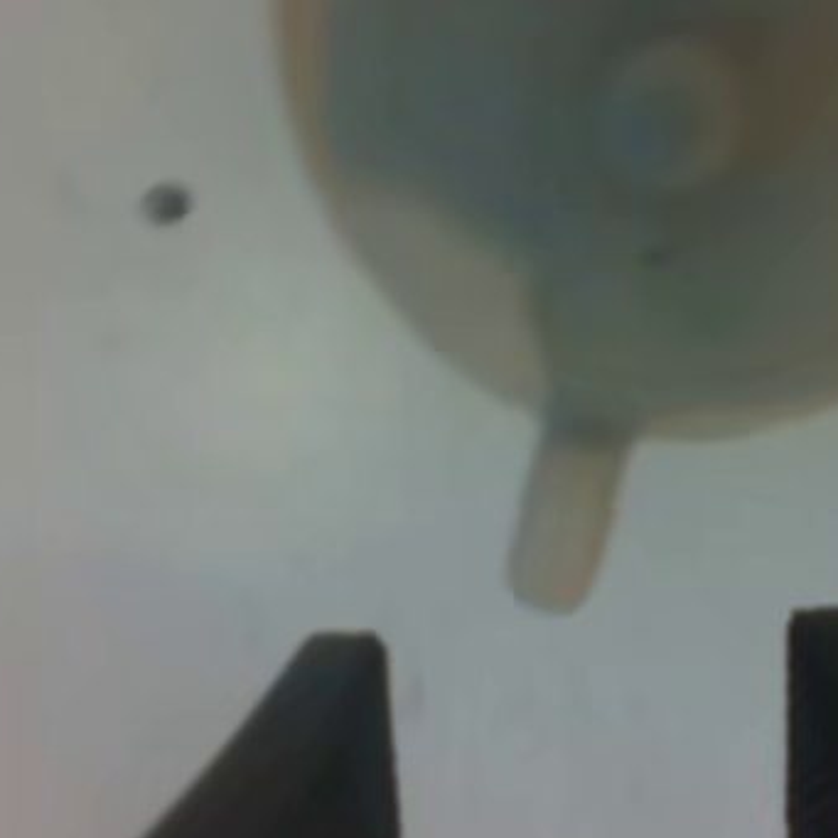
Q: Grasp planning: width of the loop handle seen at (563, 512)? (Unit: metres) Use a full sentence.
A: To fit around the loop handle seen at (563, 512), the fingers should spread 0.014 metres.
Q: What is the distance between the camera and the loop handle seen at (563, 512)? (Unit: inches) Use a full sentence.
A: The range from the camera to the loop handle seen at (563, 512) is 9.2 inches.
